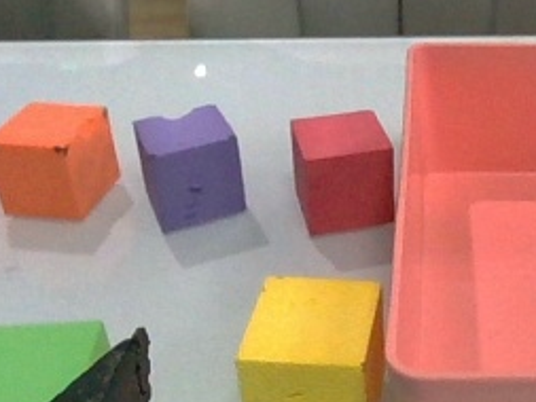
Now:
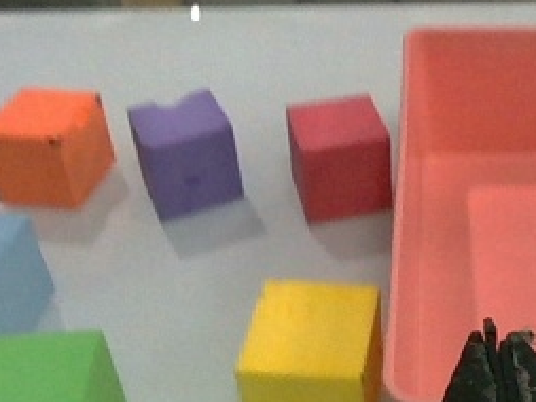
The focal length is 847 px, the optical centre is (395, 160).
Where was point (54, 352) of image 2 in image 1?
[54, 339]
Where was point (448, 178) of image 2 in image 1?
[450, 193]
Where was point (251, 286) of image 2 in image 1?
[252, 293]
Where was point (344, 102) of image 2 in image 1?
[348, 116]
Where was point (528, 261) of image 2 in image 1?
[530, 270]
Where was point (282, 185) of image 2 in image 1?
[285, 199]
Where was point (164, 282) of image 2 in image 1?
[165, 288]
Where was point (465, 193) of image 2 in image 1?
[467, 206]
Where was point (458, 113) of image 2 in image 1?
[460, 129]
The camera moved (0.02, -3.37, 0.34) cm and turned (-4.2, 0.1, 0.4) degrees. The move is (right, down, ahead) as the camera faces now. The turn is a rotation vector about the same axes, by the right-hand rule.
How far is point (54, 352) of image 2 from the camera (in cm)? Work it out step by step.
In image 1: (54, 339)
Lens distortion: small
Without the rotation = (54, 339) rotated by (4.2, -0.1, -0.4) degrees = (58, 277)
Parallax in y = 277 - 352 = -75 px
Pixels from centre = 277 - 160 = 117 px
Depth = (focal length × move down - pixels from centre × move ahead) / parallax = (847 × (-3.37) - 117 × 0.34) / (-75) = (-2854.39 - 39.78) / (-75) = -2894.17 / (-75) = 38.6 cm
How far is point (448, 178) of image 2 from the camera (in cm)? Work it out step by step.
In image 1: (450, 193)
Lens distortion: small
Without the rotation = (450, 193) rotated by (4.2, -0.1, -0.4) degrees = (449, 131)
Parallax in y = 131 - 178 = -47 px
Pixels from centre = 131 - 160 = -29 px
Depth = (focal length × move down - pixels from centre × move ahead) / parallax = (847 × (-3.37) - (-29) × 0.34) / (-47) = (-2854.39 - (-9.86)) / (-47) = -2844.53 / (-47) = 60.5 cm
